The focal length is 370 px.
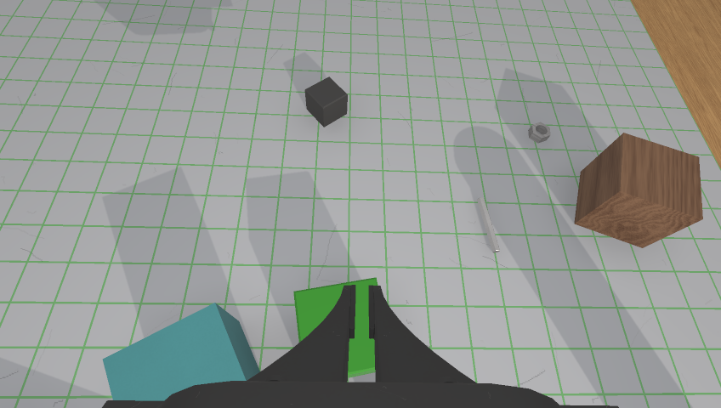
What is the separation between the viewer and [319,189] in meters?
0.30

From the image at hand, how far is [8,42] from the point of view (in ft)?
1.16

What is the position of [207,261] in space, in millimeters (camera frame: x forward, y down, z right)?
(269, 42, -112)

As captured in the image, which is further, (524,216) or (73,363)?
(524,216)

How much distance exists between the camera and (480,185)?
314 mm

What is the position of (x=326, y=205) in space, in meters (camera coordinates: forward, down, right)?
(0.296, 0.001, -0.028)

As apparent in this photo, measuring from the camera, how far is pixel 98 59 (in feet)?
1.16

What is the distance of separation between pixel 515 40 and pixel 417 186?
22.4 centimetres

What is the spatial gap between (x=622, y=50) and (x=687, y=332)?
0.988 feet

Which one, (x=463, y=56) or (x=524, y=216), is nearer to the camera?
(x=524, y=216)

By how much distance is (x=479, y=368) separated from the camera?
24.8 cm

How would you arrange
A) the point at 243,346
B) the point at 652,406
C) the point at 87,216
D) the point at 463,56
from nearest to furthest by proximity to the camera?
the point at 243,346 → the point at 652,406 → the point at 87,216 → the point at 463,56

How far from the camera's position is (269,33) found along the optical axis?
1.258 ft

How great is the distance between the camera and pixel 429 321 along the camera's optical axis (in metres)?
0.26

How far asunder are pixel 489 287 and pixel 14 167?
1.253 feet

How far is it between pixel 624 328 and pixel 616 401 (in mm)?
51

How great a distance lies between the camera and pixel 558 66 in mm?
388

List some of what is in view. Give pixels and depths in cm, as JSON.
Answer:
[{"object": "cube", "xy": [326, 101], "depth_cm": 31.2}, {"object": "nut", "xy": [542, 130], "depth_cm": 34.2}, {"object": "block", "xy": [182, 357], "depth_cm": 18.7}]
